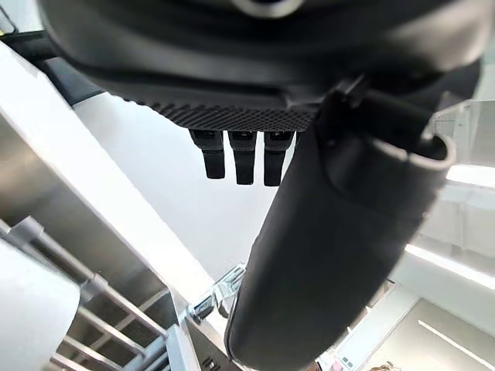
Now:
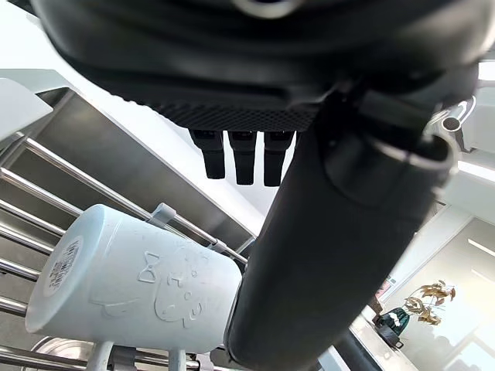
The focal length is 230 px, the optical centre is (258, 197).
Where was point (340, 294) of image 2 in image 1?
on the gripper
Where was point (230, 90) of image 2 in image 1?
on the gripper
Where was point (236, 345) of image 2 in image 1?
on the gripper
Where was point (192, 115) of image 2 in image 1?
on the gripper
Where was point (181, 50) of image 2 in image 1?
on the gripper
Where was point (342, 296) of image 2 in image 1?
on the gripper
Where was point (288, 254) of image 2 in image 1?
on the gripper
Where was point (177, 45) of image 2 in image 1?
on the gripper
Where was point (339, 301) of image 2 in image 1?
on the gripper
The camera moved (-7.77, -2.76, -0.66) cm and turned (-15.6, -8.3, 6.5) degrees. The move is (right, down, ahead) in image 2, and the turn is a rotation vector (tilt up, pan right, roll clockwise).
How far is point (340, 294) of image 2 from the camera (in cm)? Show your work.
Same point in image 1: it moves with the camera, so can't triangulate
Estimated depth ≈ 5.8 cm
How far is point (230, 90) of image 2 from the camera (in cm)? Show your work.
Same point in image 1: it moves with the camera, so can't triangulate
Estimated depth ≈ 5.0 cm
